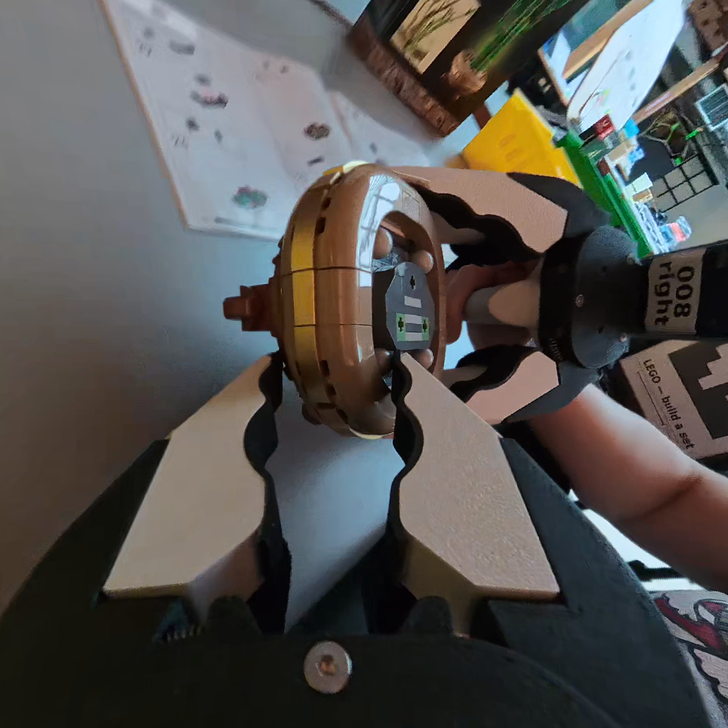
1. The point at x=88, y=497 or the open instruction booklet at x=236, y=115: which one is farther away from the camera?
The open instruction booklet at x=236, y=115
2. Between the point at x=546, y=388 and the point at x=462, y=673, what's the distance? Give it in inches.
7.2 in
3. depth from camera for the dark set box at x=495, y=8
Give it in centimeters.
50.1 cm
